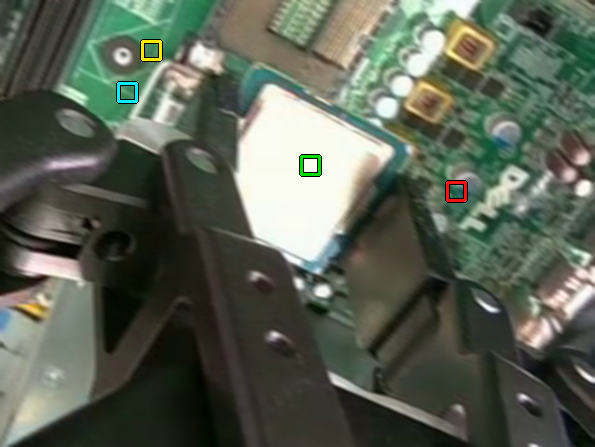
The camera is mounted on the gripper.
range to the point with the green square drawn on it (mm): 150
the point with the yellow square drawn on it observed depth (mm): 202
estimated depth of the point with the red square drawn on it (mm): 231
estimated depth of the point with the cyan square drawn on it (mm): 209
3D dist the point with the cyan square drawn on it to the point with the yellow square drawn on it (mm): 15
